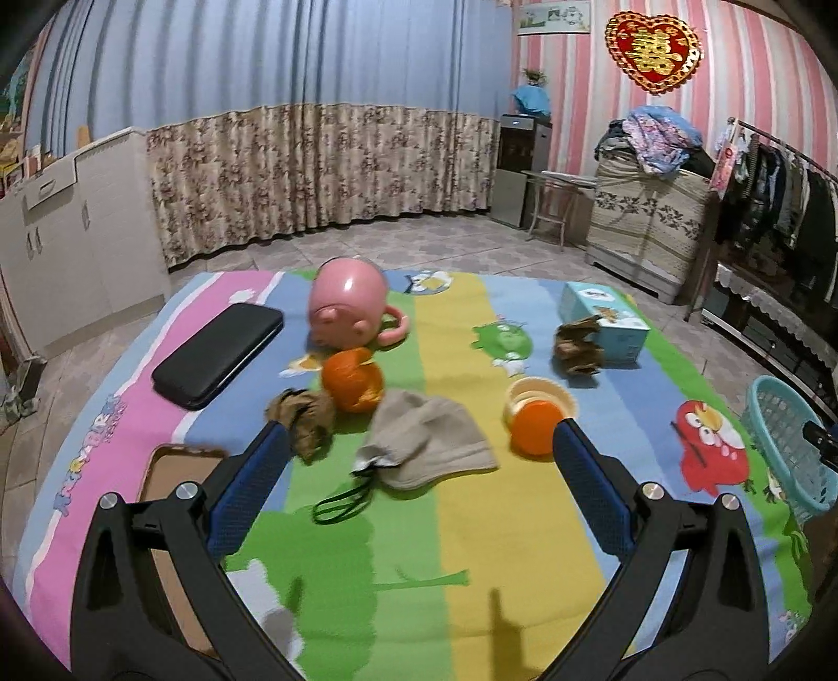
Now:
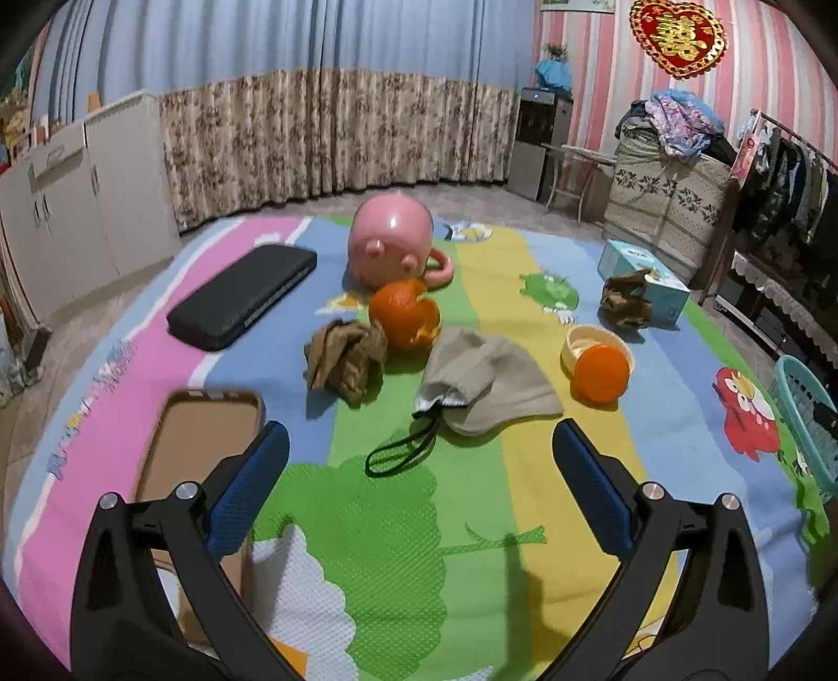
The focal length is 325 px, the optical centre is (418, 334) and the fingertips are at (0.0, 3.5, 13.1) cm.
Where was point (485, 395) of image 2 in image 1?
[418, 455]
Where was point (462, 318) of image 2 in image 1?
[408, 379]
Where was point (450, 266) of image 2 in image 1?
[405, 323]
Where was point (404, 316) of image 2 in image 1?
[347, 384]
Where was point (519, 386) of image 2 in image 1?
[454, 444]
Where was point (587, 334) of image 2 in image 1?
[532, 386]
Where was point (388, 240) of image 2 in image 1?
[341, 307]
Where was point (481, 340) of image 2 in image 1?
[421, 401]
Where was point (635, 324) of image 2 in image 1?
[587, 370]
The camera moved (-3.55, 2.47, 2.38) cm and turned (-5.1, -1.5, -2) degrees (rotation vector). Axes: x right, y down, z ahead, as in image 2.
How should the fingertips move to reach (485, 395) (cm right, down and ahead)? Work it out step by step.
Same point in image 1: (418, 455)
Lens distortion: small
With the camera's turn undone = (418, 455) rotated by (5.1, 1.5, 2) degrees = (423, 423)
Parallax in x = 423 - 485 = -62 px
Pixels from centre = 423 - 418 = 5 px
Depth = (focal length · move right - pixels from centre · move ahead) / parallax = (325 · (-3.55) - 5 · 2.38) / (-62) = (-1153.75 - 11.9) / (-62) = -1165.65 / (-62) = 18.8 cm
Right of the camera ≈ 4.0 cm
Down from the camera ≈ 3.6 cm
From the fingertips = (right, down, depth) - fingertips = (4.0, 3.6, 18.8) - (0.0, 3.5, 13.1) = (4.0, 0.1, 5.7) cm
Between the fingers? no
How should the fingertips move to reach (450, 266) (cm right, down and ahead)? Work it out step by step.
Same point in image 1: (405, 323)
Lens distortion: small
With the camera's turn undone = (405, 323) rotated by (5.1, 1.5, 2) degrees = (414, 294)
Parallax in x = 414 - 450 = -36 px
Pixels from centre = 414 - 418 = -4 px
Depth = (focal length · move right - pixels from centre · move ahead) / parallax = (325 · (-3.55) - (-4) · 2.38) / (-36) = (-1153.75 - (-9.52)) / (-36) = -1144.23 / (-36) = 31.8 cm
Right of the camera = (x - centre x) · depth / focal length = (450 - 418) · 31.8 / 325 = 3.1 cm
Down from the camera = (y - centre y) · depth / focal length = (266 - 334) · 31.8 / 325 = -6.7 cm
From the fingertips = (right, down, depth) - fingertips = (3.1, -6.7, 31.8) - (0.0, 3.5, 13.1) = (3.1, -10.2, 18.7) cm
Between the fingers? no
